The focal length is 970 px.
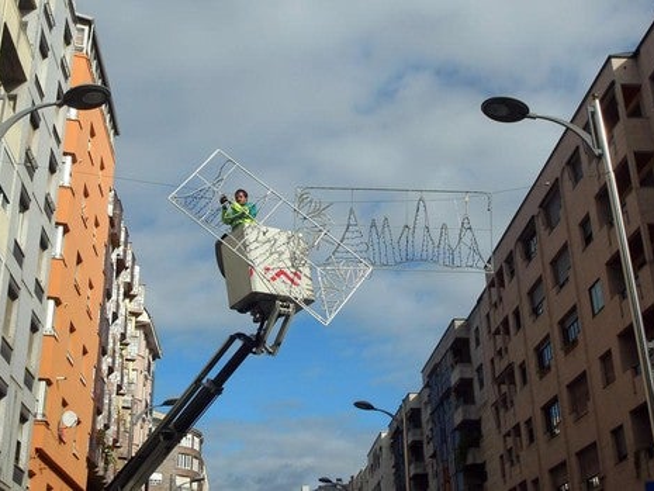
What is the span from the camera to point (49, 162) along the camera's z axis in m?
33.5

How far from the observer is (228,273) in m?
23.7

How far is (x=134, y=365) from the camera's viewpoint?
241ft

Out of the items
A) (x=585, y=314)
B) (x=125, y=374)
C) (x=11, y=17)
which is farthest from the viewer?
(x=125, y=374)

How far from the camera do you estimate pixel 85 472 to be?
39.4 metres

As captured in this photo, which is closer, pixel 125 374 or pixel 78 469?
pixel 78 469

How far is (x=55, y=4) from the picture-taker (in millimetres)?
34445

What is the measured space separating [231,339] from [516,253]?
84.2 feet

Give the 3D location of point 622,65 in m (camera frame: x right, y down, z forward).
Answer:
(10.74, -6.55, 35.68)

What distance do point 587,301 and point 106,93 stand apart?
90.7ft

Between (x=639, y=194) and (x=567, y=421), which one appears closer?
(x=639, y=194)

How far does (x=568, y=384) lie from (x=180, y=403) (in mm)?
19358

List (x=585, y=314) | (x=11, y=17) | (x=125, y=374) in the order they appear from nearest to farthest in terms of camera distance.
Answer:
(x=11, y=17) → (x=585, y=314) → (x=125, y=374)

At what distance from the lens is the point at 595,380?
124ft

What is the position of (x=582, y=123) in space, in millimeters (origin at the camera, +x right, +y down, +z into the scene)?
(10182, -4870, 38976)

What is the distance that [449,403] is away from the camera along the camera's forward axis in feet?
211

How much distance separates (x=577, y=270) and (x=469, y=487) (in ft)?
74.6

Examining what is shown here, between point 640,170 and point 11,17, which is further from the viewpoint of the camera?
point 640,170

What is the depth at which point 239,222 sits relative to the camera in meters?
20.8

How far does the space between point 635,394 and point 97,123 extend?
1009 inches

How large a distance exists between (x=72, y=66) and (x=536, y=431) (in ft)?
86.2

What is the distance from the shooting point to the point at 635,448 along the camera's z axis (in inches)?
1331

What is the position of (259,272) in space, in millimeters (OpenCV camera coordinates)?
(-1543, 611, 22151)
